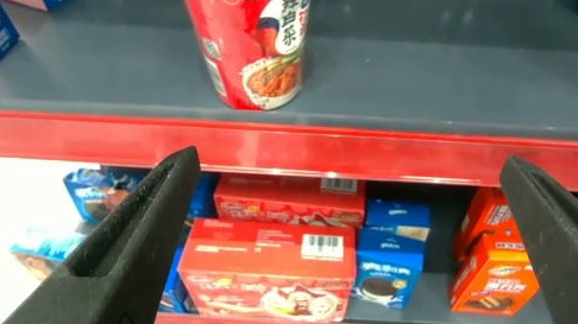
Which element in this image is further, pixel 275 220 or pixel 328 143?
pixel 275 220

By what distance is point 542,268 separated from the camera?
9.7cm

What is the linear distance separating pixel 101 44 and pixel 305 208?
33.0 centimetres

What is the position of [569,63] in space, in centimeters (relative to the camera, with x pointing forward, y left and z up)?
(35.3, -26.4, 9.4)

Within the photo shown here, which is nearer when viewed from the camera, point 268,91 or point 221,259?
point 268,91

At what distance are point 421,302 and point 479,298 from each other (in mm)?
92

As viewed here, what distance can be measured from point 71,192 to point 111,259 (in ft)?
2.24

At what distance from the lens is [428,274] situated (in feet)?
2.13

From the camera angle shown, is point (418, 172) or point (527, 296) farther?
point (527, 296)

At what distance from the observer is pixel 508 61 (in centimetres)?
35.7

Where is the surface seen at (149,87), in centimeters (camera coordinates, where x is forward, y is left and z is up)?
(33.9, 11.5, 6.2)

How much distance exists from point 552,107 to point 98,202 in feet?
2.19

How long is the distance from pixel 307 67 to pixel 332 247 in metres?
0.27

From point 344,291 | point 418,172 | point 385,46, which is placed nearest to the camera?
point 418,172

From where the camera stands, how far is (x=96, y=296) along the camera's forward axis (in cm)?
7.6

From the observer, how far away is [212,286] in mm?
537

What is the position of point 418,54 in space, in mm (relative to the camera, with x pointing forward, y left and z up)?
(367, -123, 102)

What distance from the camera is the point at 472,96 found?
12.75 inches

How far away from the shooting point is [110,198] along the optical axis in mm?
670

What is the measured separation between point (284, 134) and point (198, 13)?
0.10 m

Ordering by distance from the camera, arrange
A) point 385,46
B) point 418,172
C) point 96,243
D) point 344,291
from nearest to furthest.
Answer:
point 96,243
point 418,172
point 385,46
point 344,291

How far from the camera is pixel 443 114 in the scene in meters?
0.31

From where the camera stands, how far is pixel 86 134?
0.32 meters
